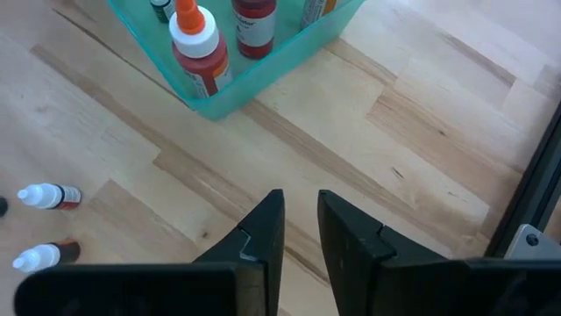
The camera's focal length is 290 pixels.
For the orange cap seen at (x=189, y=16) to be deleted by the crop, which half of the frame should be trimmed off, left or right?

left

To separate the orange cap seen at (x=189, y=16) from the gripper, is it good advice to move the orange cap seen at (x=189, y=16) toward the camera image's left?

yes

